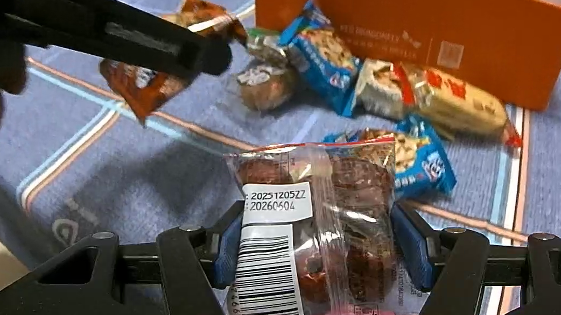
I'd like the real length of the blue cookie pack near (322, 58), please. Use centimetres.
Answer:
7.6
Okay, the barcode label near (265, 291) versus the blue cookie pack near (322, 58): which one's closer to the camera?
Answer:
barcode label
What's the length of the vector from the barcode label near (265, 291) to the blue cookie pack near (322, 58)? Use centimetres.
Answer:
22.2
